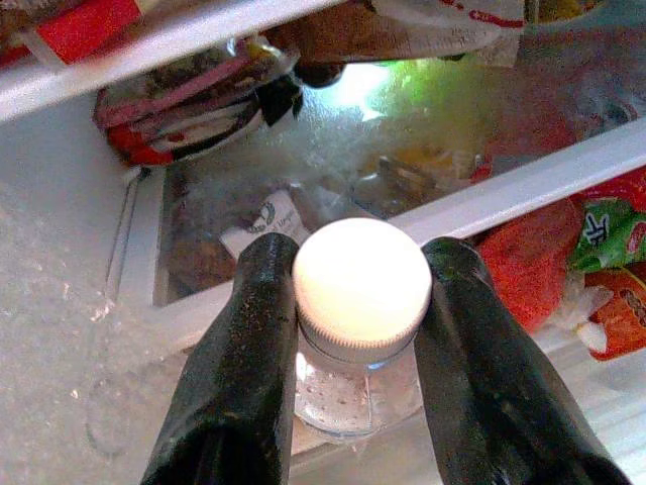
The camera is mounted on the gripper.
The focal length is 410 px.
Out of the spot at pixel column 73, row 411 and the spot at pixel column 411, row 173, which is closer in?
The spot at pixel column 73, row 411.
From where the camera is, is the spot at pixel column 60, row 72 the more distant one compared to the spot at pixel column 495, row 251? Reply YES or NO.
NO.
Give an estimate of the distance between the spot at pixel column 495, row 251 and the spot at pixel column 577, row 292. A rough figure will do. Say it as you would aloud.
Eighty-nine millimetres.
Need depth of the spot at pixel column 598, row 236 from the camera. A rough figure will do. Say it as you would aloud.
Three hundred sixty-two millimetres.
is the camera less than 1000 millimetres away from the spot at pixel column 316, row 40
Reply YES or NO.
YES.
How far back from the lens is the spot at pixel column 577, row 292? A rough figure will do. Say it as you would aloud.
Three hundred seventy-nine millimetres.
Work out how far the spot at pixel column 411, row 173 is from the spot at pixel column 316, row 40. A rough figure will do. Say it as you would aloud.
One hundred fifty-seven millimetres.
